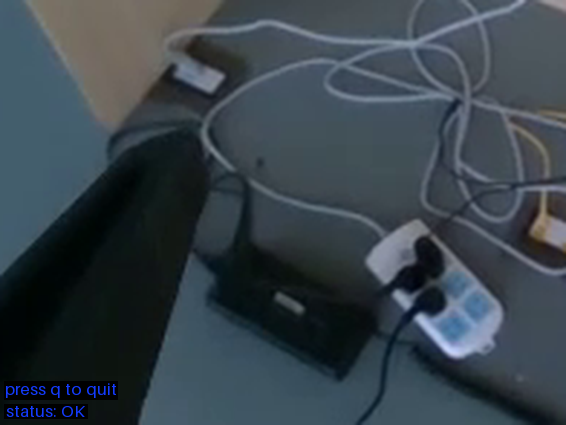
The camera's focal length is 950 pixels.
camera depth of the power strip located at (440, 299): 105.7 cm
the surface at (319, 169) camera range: 116.6 cm
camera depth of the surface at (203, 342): 110.9 cm
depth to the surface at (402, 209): 112.6 cm
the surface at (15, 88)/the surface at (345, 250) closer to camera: the surface at (345, 250)
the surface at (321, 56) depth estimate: 123.2 cm
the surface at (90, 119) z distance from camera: 125.6 cm
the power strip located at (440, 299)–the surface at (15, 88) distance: 59.5 cm
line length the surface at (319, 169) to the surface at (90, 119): 28.9 cm
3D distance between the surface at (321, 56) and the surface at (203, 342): 38.1 cm
